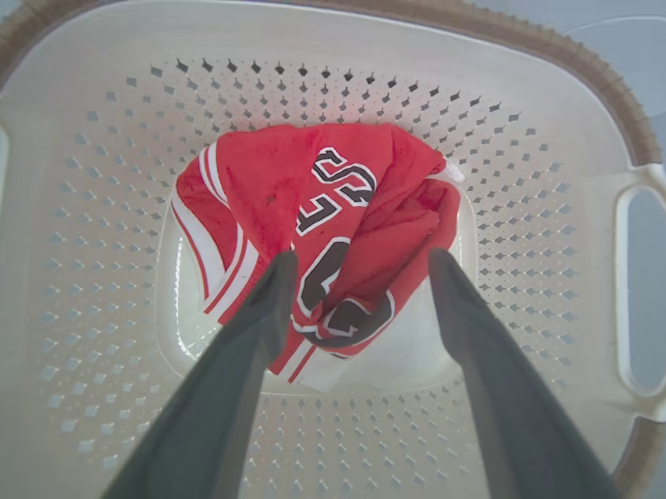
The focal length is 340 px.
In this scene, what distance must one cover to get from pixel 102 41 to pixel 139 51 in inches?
0.64

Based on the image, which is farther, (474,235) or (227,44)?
(474,235)

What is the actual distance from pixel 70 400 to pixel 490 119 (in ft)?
0.919

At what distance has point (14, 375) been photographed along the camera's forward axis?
0.528ft

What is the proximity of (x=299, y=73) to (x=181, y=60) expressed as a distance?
0.063 metres

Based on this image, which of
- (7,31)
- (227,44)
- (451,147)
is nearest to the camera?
(7,31)

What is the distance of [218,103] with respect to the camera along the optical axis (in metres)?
0.227

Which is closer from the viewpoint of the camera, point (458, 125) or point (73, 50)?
point (73, 50)

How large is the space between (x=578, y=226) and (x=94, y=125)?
0.276m

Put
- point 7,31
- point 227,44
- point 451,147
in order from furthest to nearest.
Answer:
1. point 451,147
2. point 227,44
3. point 7,31

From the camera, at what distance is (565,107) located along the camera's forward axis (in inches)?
6.57

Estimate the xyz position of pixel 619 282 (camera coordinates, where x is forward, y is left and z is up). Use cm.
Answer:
(16.1, -14.9, -1.8)

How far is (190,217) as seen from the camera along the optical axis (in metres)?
0.284

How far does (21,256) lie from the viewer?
16.8 centimetres

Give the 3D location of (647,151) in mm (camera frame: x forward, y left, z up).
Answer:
(144, -151, 47)

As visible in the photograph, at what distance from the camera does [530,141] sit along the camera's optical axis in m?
0.197

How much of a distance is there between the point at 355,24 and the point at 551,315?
0.201 m

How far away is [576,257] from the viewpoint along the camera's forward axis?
7.40 inches

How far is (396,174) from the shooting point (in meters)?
0.230

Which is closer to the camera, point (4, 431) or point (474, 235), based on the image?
point (4, 431)

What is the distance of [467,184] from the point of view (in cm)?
27.1

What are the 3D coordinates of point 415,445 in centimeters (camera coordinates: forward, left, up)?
(21.5, -5.3, -12.5)

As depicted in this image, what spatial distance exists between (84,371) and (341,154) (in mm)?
195
